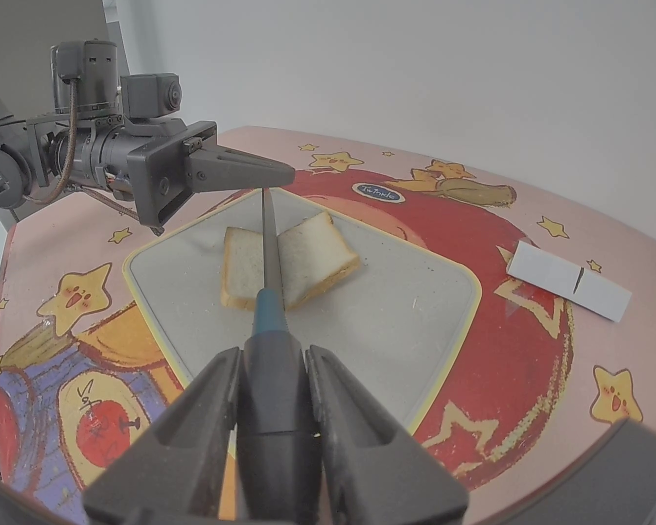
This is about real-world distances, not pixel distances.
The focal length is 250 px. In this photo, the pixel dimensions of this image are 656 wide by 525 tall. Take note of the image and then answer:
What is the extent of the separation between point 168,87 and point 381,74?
14.11 inches

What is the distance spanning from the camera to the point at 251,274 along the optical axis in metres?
0.172

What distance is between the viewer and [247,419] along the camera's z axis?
66 mm

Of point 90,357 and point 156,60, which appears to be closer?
point 90,357

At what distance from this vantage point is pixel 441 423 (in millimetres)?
121

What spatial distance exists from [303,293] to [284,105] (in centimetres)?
48.3

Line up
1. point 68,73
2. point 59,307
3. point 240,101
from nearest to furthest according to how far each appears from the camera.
point 68,73, point 59,307, point 240,101

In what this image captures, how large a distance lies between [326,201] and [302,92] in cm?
32.0

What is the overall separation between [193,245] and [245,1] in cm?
56.4

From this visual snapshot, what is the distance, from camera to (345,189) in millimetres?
303

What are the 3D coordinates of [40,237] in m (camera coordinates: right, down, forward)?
(-0.403, -0.018, 0.218)

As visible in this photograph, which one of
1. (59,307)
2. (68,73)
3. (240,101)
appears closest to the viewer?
(68,73)

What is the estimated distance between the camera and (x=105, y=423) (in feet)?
0.327

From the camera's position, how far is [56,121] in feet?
0.340

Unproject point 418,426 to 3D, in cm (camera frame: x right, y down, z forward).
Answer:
(4.9, 8.4, 12.1)

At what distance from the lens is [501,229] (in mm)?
247

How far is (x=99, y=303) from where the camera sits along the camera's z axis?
0.524ft

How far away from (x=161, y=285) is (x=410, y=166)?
1.151 feet

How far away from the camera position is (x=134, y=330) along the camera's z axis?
0.148 metres

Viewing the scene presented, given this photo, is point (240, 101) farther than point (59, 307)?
Yes

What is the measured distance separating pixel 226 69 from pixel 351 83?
1.177 feet

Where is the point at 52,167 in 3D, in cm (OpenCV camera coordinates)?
(-21.9, -6.9, 11.9)

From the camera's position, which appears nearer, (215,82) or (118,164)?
(118,164)
